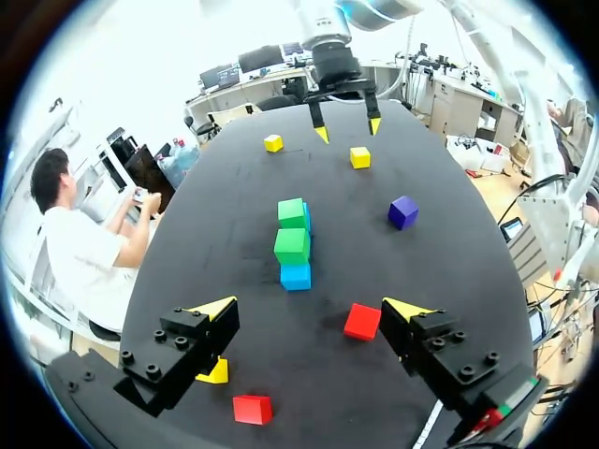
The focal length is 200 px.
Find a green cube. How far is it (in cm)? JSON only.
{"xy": [292, 243], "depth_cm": 20.2}
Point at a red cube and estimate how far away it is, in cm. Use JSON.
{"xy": [360, 326], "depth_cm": 16.7}
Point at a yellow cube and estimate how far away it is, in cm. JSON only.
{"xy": [358, 154], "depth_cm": 33.1}
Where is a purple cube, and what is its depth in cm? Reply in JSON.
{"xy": [404, 210], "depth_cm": 24.2}
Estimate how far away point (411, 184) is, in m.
0.311
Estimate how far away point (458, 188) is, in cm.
29.1
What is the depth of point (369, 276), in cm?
22.7
